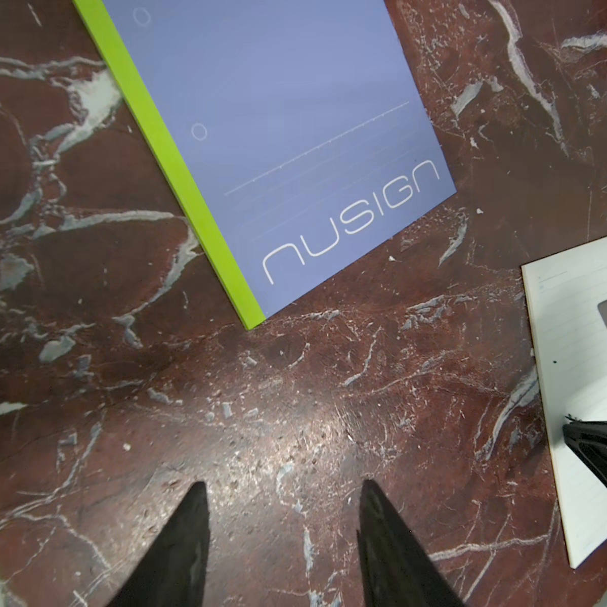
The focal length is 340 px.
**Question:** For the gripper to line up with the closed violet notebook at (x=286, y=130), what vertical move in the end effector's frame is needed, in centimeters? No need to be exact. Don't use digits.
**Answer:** up eight centimetres

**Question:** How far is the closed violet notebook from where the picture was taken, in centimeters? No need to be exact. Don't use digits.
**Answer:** seventeen centimetres

